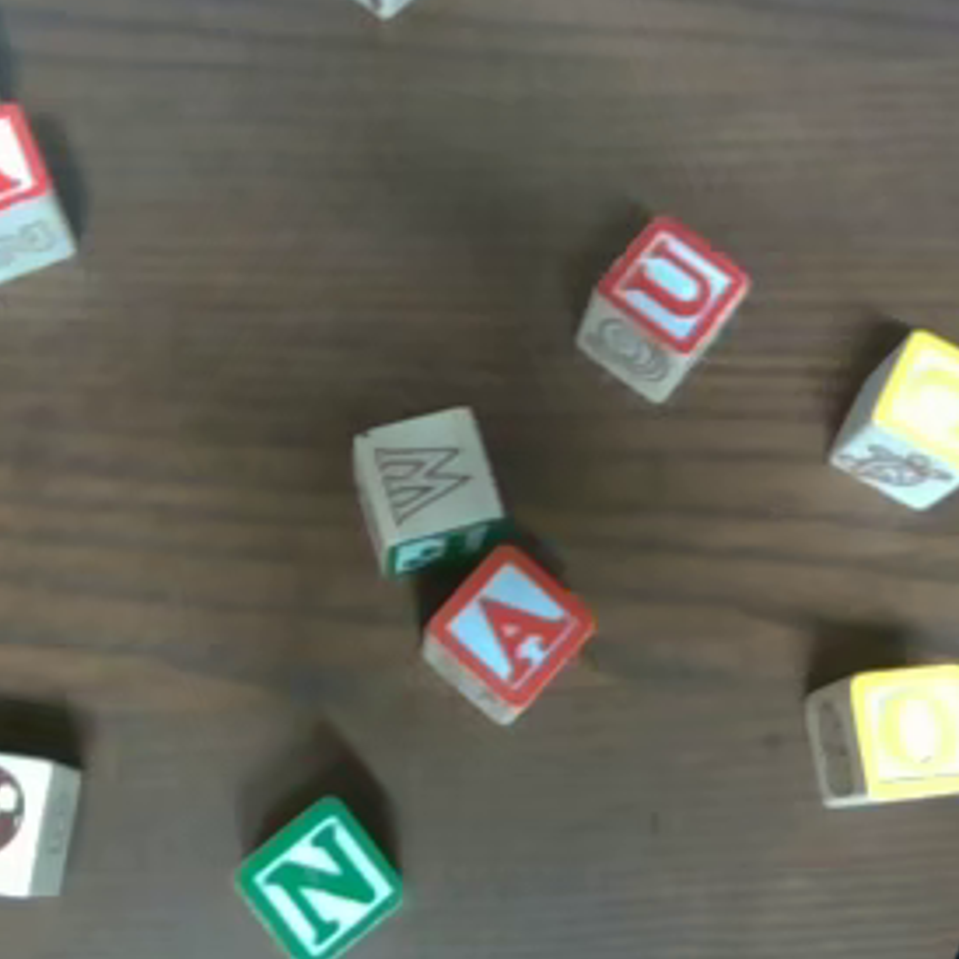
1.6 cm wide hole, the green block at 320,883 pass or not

no

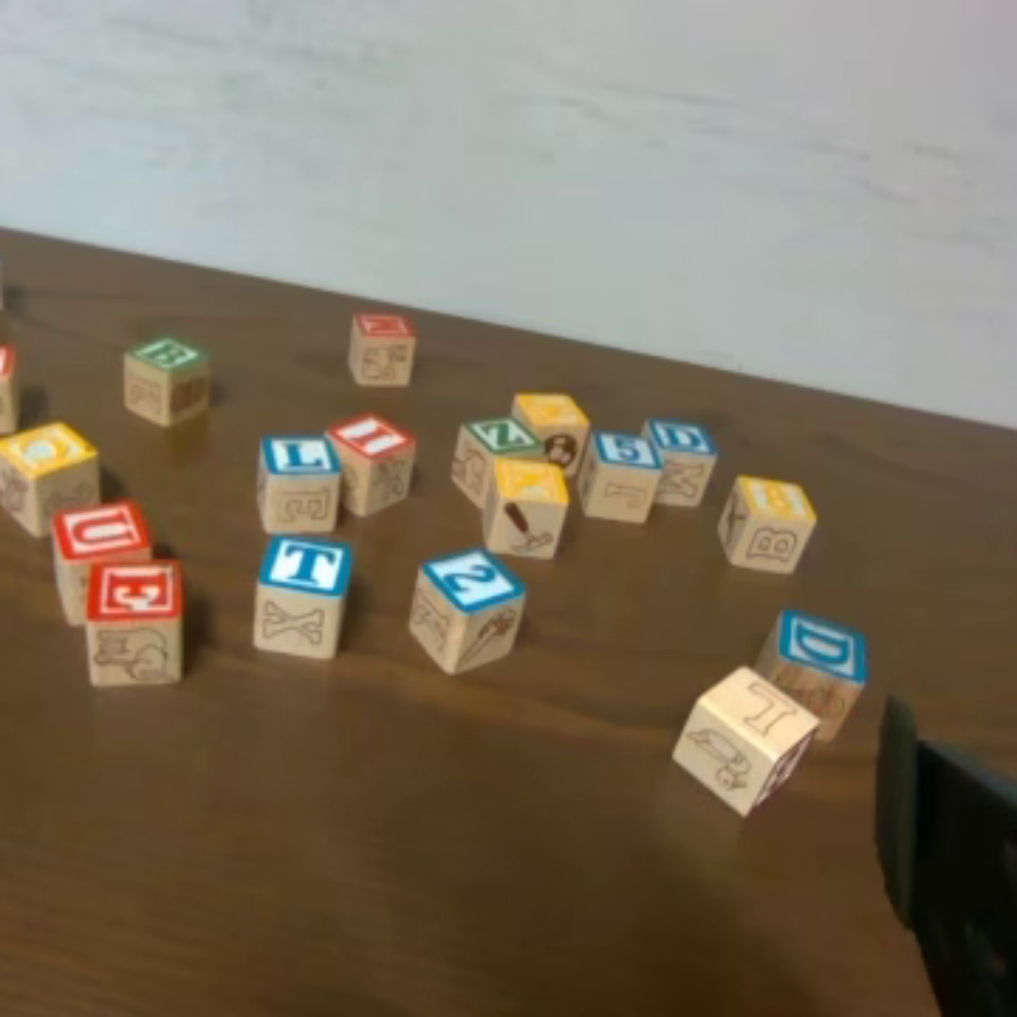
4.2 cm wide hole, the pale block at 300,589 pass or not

yes

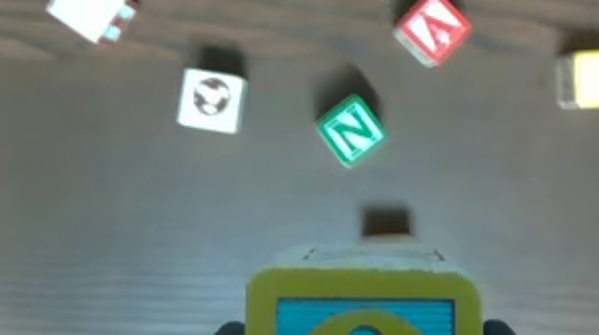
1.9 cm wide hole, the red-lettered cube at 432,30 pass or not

no

